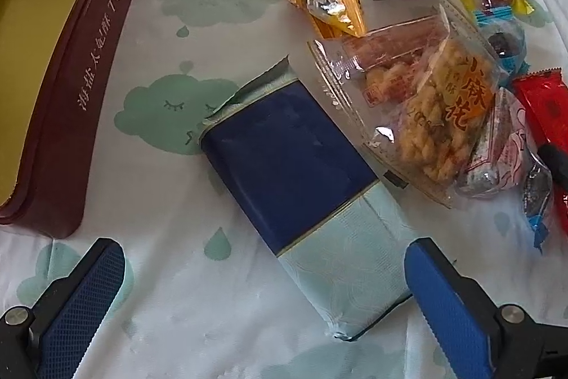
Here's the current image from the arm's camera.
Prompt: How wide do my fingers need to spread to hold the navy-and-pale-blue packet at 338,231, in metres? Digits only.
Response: 0.053

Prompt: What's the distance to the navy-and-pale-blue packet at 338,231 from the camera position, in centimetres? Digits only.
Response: 13.3

